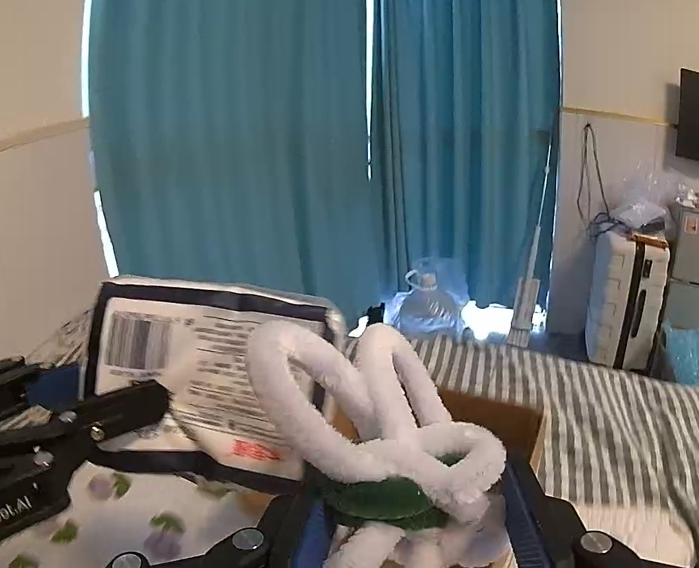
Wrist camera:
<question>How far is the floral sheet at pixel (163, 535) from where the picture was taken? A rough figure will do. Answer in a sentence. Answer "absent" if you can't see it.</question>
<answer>The floral sheet at pixel (163, 535) sits 381 mm from the camera.</answer>
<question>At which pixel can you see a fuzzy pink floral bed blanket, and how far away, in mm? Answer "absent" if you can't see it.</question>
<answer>absent</answer>
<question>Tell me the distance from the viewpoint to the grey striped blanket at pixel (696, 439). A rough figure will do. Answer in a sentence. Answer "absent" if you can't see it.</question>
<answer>The image puts the grey striped blanket at pixel (696, 439) at a depth of 366 mm.</answer>
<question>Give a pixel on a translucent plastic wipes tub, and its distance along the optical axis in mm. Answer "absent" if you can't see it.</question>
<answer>absent</answer>
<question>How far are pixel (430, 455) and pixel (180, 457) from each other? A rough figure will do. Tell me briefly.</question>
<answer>Straight-line distance, pixel (430, 455) to pixel (180, 457): 112 mm.</answer>
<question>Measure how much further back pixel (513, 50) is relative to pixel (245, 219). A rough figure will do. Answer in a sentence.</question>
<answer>The difference in camera distance, pixel (513, 50) minus pixel (245, 219), is 323 mm.</answer>
